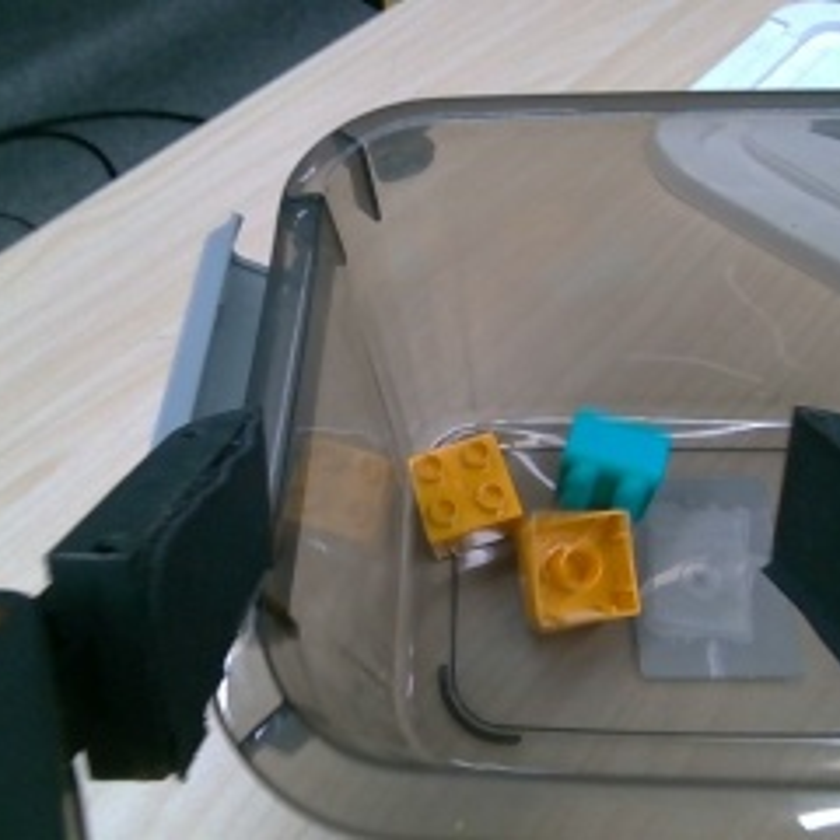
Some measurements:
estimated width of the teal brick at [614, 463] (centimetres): 3.2
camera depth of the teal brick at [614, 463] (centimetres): 23.1
